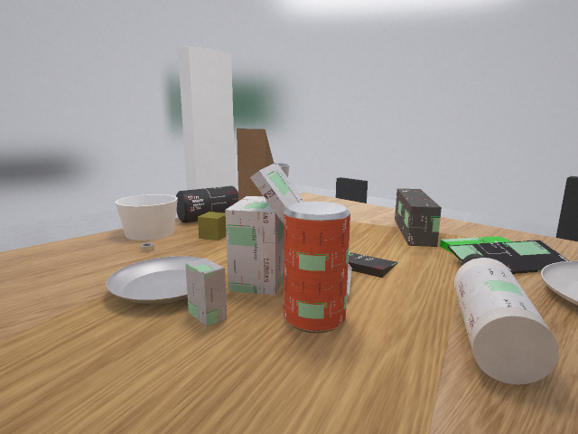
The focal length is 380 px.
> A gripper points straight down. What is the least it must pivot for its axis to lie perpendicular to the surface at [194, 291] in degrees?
90
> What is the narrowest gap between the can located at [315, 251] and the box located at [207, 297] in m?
0.061
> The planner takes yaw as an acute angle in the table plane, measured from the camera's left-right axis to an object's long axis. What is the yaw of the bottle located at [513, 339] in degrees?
73
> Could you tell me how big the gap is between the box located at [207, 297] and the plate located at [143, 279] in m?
0.009
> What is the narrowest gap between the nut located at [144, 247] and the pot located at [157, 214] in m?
0.046
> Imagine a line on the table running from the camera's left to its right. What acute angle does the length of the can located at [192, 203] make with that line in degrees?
33
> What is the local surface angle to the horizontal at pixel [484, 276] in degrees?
21
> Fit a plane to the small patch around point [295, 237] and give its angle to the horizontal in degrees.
90
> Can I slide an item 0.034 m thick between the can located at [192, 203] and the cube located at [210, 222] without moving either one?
Yes.
